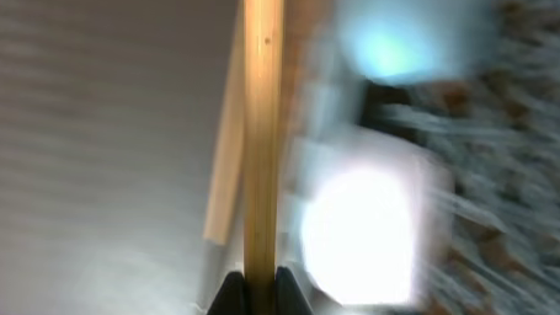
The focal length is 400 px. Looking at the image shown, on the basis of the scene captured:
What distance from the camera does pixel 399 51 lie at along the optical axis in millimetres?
258

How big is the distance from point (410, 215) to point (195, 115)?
18.8cm

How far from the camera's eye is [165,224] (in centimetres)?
33.9

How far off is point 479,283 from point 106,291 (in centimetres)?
32.8

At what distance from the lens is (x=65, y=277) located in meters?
0.337

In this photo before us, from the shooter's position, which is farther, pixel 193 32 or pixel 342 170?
pixel 193 32

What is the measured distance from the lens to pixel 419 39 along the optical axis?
26.3 cm

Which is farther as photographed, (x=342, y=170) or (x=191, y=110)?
(x=191, y=110)

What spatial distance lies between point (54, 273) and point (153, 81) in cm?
19.0

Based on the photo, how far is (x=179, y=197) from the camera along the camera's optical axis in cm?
33.8

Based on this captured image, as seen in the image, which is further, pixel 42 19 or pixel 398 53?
pixel 42 19

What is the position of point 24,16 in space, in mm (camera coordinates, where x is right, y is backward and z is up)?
(-212, -314, 117)

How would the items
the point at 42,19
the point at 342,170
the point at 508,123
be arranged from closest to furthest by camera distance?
the point at 342,170 < the point at 42,19 < the point at 508,123

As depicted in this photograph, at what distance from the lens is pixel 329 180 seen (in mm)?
243

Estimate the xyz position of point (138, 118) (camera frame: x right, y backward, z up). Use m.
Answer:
(-0.120, -0.329, 0.033)

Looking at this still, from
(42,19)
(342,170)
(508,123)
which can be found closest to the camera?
(342,170)

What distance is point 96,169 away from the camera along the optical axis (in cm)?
33.1

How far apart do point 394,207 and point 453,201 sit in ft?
0.480

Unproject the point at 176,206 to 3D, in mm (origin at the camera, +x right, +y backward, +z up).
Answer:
(-89, -338, -42)

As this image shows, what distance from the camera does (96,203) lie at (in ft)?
1.093

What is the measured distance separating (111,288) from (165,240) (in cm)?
6.6

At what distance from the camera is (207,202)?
1.114ft

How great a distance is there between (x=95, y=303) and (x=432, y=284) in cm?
29.8
